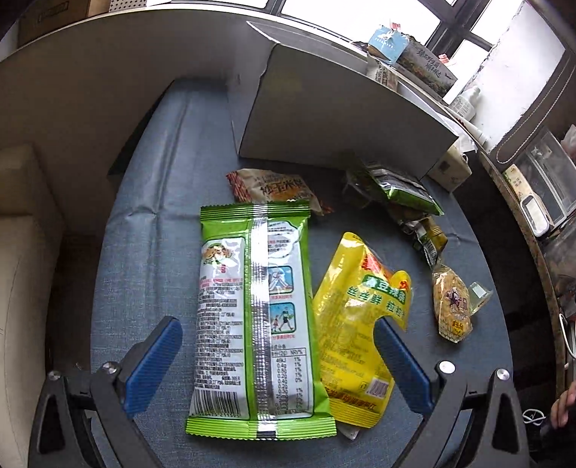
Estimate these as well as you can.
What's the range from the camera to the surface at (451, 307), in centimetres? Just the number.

19.2

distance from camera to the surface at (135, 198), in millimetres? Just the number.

154

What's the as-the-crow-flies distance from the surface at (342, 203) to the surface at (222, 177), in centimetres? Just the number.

12.3

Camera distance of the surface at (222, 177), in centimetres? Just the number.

19.7

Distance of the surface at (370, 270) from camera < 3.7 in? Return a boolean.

false

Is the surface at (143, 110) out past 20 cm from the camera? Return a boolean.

true

